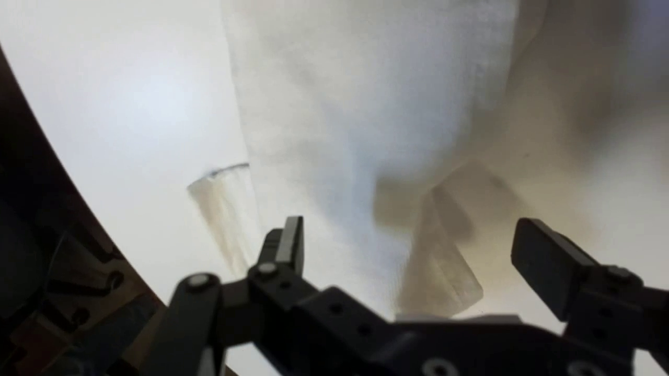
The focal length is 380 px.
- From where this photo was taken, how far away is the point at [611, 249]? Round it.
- Roughly 8 inches
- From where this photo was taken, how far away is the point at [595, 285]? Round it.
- Roughly 4 inches
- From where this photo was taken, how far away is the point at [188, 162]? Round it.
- Roughly 10 inches
